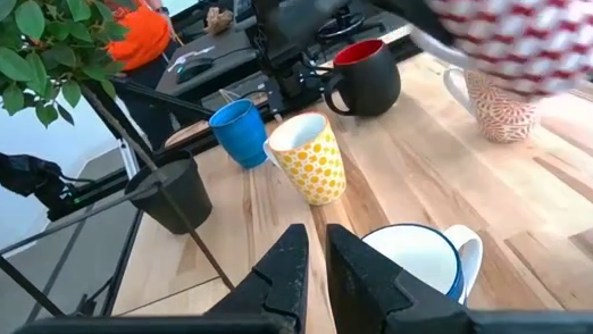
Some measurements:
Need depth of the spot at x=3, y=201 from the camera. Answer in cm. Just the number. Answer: 241.9
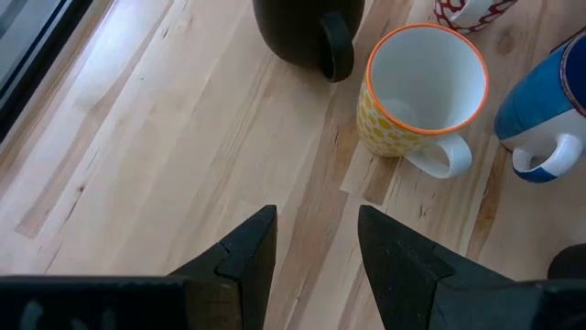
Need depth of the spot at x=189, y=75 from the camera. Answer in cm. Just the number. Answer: 33.2
